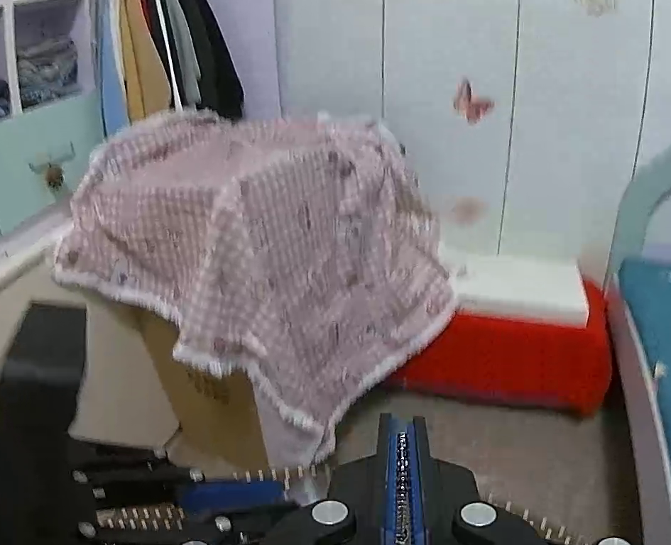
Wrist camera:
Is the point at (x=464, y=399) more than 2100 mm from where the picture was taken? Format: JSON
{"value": false}
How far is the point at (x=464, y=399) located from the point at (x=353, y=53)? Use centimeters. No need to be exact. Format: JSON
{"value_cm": 115}
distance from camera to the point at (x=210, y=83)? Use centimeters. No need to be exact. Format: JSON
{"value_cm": 120}
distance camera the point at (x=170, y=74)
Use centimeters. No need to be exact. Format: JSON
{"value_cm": 105}
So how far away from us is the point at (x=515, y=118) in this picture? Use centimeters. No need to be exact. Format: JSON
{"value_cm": 117}
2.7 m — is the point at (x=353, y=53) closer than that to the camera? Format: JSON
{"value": true}
